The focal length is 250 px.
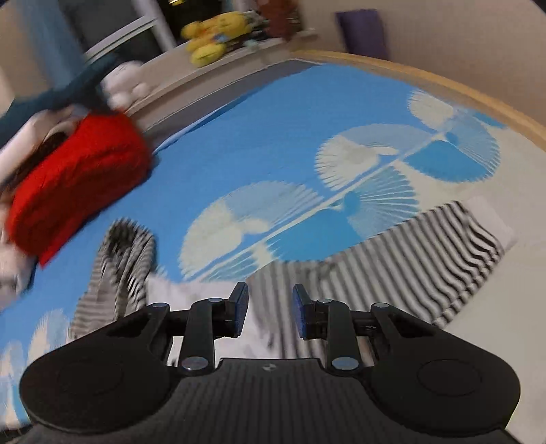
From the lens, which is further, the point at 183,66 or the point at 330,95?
the point at 183,66

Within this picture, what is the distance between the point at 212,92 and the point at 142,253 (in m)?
0.920

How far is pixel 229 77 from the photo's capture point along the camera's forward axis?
1.053 meters

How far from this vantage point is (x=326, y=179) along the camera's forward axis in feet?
1.485

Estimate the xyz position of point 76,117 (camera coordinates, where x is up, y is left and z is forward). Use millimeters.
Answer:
(386, 666, 622)

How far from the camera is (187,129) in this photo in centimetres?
81.3

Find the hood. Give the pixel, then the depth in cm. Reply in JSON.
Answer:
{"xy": [119, 266], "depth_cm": 44.0}

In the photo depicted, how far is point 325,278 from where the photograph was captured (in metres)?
0.331

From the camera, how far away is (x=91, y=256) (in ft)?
1.817

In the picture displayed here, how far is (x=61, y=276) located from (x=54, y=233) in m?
0.175

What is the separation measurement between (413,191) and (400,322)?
1.186 feet

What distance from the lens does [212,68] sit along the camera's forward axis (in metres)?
0.990

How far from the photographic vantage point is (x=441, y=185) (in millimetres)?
357

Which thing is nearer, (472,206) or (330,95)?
(472,206)

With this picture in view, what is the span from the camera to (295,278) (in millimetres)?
331

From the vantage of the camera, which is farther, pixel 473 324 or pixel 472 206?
pixel 472 206

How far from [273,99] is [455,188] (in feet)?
2.071

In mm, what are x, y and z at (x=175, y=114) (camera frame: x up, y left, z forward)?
(521, 431, 1013)
